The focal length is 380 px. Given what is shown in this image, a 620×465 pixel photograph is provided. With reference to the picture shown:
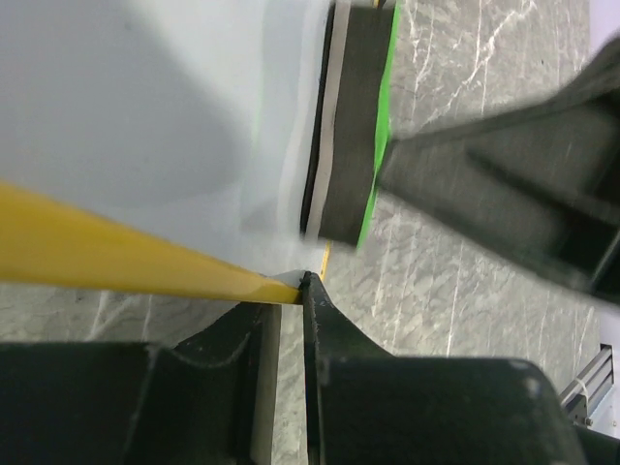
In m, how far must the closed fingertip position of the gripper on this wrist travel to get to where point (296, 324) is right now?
0.082

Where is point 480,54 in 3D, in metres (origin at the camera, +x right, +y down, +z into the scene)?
(0.170, -0.178, 0.371)

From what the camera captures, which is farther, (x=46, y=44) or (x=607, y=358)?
(x=607, y=358)

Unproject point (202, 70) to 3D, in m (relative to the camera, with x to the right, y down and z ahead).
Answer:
(-0.048, -0.075, 0.172)

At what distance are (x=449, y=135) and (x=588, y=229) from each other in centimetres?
5.3

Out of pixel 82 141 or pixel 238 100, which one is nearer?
pixel 82 141

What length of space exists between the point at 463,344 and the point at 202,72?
0.312m

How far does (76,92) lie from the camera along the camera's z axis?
0.148 meters

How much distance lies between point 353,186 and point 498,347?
0.353 meters

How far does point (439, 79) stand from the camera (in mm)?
324

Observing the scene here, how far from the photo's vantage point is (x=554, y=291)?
0.502 metres

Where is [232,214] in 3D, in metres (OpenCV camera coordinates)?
(-0.036, -0.010, 0.181)

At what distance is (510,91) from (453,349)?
0.288 metres

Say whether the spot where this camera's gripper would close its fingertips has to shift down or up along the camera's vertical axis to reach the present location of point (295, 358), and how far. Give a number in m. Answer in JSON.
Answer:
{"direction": "down", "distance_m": 0.055}

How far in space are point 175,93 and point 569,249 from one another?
16.4 cm

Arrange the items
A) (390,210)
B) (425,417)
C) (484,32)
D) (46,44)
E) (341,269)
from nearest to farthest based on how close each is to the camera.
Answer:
(425,417) < (46,44) < (341,269) < (390,210) < (484,32)

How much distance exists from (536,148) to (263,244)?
121 mm

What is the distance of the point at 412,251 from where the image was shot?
0.974 ft

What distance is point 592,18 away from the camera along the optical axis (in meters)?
0.620

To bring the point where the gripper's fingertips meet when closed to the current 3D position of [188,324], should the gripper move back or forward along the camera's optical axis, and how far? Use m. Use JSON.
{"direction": "forward", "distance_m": 0.032}

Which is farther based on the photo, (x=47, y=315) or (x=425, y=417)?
(x=47, y=315)

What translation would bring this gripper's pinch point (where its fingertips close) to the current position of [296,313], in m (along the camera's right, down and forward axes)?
(-0.001, 0.028, 0.074)

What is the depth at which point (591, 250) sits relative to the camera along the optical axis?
11.5cm

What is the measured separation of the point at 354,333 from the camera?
0.087 metres

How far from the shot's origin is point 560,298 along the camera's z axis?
0.516 m

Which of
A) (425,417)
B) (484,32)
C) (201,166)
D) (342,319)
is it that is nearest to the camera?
(425,417)

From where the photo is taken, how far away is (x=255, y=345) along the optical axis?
83 millimetres
